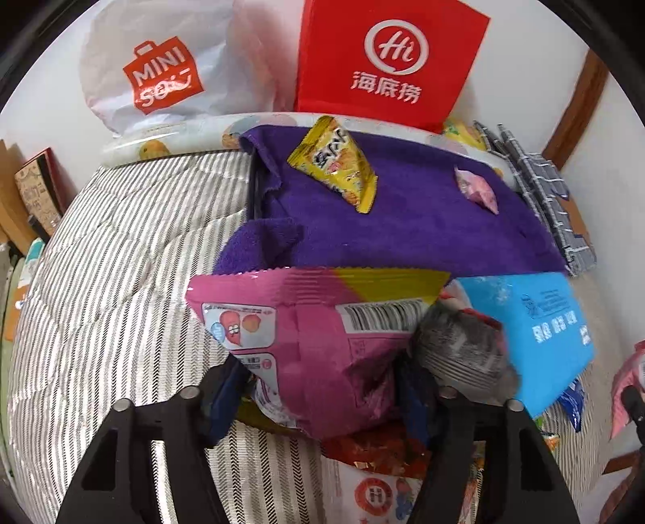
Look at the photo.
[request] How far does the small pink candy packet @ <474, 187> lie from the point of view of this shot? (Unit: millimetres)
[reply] 249
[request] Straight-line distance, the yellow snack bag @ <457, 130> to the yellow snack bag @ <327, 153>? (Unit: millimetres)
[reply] 309
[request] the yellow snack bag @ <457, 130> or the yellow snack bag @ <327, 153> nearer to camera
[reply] yellow snack bag @ <327, 153>
